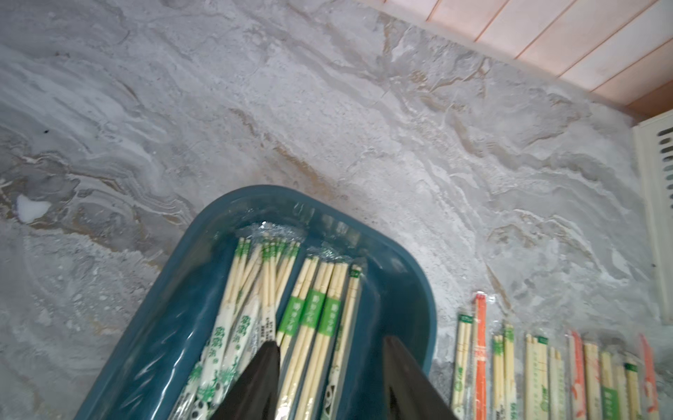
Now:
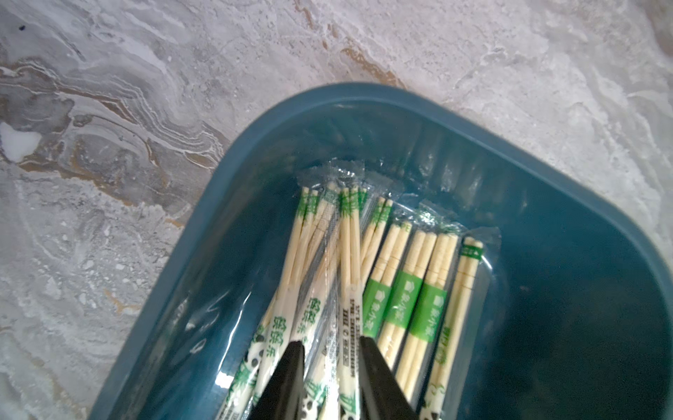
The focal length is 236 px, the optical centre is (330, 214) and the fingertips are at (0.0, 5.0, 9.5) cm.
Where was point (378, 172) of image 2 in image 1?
[293, 225]
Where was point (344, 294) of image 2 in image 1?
[262, 314]
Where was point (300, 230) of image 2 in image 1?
[237, 266]
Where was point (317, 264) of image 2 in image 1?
[249, 289]
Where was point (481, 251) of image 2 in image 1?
[360, 272]
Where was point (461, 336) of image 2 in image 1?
[349, 330]
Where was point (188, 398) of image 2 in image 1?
[151, 394]
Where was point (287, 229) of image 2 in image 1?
[229, 265]
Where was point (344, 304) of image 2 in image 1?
[262, 321]
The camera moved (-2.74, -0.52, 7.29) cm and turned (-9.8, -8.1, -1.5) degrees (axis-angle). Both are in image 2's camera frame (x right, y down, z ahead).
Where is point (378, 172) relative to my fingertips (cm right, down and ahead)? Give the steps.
Match in image 1: (293, 225)
Lens distortion: small
Corrected for the turn = (293, 225) rotated by (9.8, 8.1, 1.5) degrees = (327, 184)
Disparity in x = 327 - 378 = -51 px
Pixels from centre = 327 - 330 = -3 px
Depth = (focal length * move right - pixels from centre * move ahead) / disparity = (236 * (-2.74) - (-3) * 7.29) / (-51) = (-646.64 - (-21.87)) / (-51) = -624.77 / (-51) = 12.3 cm
Right of the camera = (x - centre x) * depth / focal length = (378 - 330) * 12.3 / 236 = 2.5 cm
Down from the camera = (y - centre y) * depth / focal length = (172 - 214) * 12.3 / 236 = -2.2 cm
From the fingertips = (right, down, depth) - fingertips = (2.5, -2.2, 12.3) - (0.0, 5.0, 9.5) = (2.5, -7.2, 2.8) cm
Would closing now pinch that exact spot? no
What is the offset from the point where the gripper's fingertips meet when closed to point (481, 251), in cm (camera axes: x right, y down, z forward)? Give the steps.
Match in image 1: (360, 272)
Lens distortion: small
Corrected for the turn = (360, 272) rotated by (9.8, 8.1, 1.5) degrees = (392, 233)
Disparity in x = 392 - 481 = -89 px
Pixels from centre = 392 - 330 = 62 px
Depth = (focal length * move right - pixels from centre * move ahead) / disparity = (236 * (-2.74) - 62 * 7.29) / (-89) = (-646.64 - 451.98) / (-89) = -1098.62 / (-89) = 12.3 cm
Right of the camera ≈ 7.9 cm
Down from the camera ≈ 1.8 cm
From the fingertips = (right, down, depth) - fingertips = (7.9, 1.8, 12.3) - (0.0, 5.0, 9.5) = (7.9, -3.2, 2.8) cm
Would closing now pinch that exact spot? no
